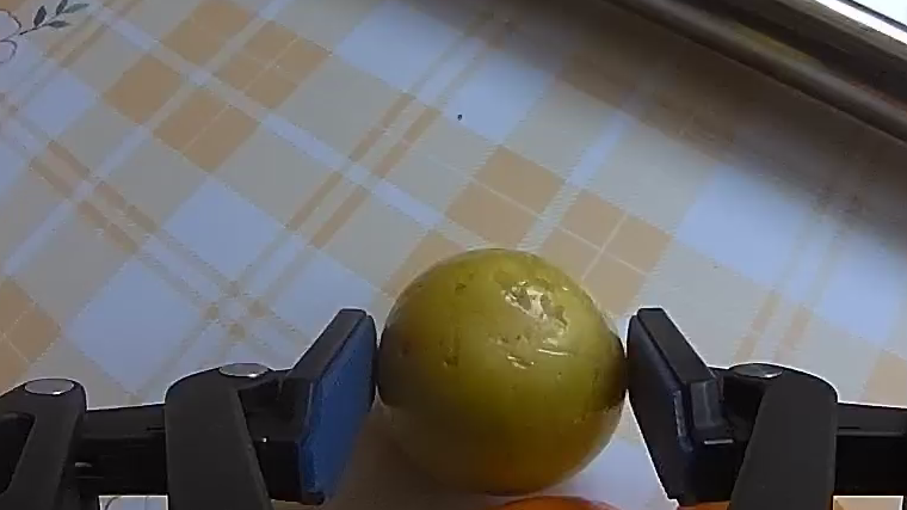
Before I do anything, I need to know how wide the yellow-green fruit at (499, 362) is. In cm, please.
About 3.8 cm.
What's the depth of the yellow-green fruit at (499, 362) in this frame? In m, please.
About 0.129 m.
